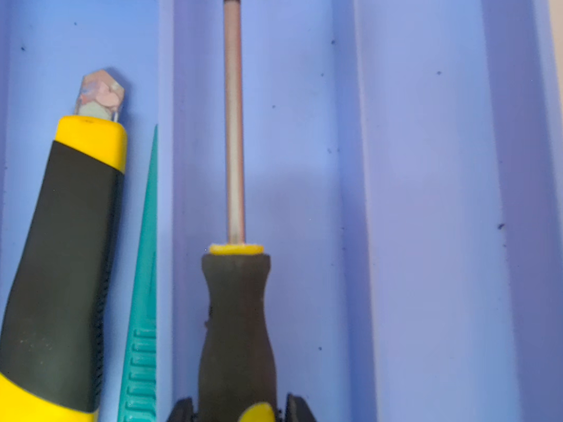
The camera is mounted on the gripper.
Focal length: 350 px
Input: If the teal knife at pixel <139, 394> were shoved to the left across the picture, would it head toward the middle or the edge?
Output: the edge
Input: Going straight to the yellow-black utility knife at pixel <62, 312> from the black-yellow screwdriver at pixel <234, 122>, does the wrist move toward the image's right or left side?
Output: left
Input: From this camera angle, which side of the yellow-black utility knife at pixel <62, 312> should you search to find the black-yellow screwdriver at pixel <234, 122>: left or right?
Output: right
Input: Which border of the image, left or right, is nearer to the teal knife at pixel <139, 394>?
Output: left
